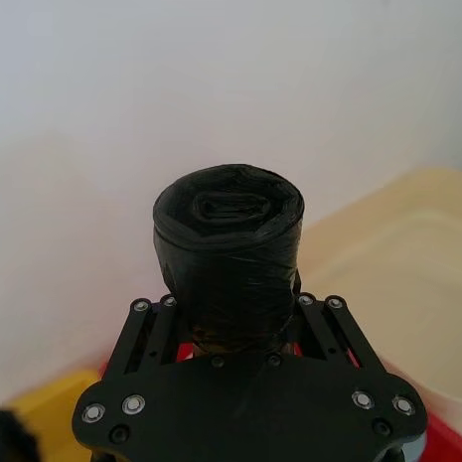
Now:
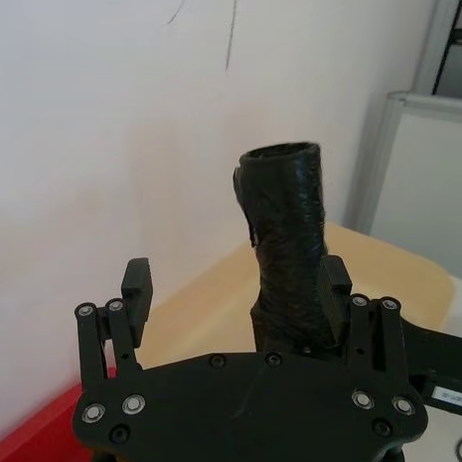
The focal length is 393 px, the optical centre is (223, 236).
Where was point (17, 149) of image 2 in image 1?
[202, 77]
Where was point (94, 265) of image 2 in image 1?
hidden
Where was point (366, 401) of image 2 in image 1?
on the gripper
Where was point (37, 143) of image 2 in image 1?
[216, 72]
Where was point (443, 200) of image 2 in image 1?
out of view
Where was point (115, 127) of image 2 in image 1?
[276, 62]
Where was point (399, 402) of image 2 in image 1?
on the gripper
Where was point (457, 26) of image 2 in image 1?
out of view
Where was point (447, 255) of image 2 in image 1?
out of view
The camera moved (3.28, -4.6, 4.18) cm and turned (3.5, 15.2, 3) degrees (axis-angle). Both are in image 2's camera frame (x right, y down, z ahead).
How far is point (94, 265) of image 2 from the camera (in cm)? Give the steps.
Same point in image 1: hidden, so can't triangulate
Depth ≈ 34.8 cm
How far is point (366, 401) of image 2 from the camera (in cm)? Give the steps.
Same point in image 1: it moves with the camera, so can't triangulate
Depth ≈ 10.5 cm
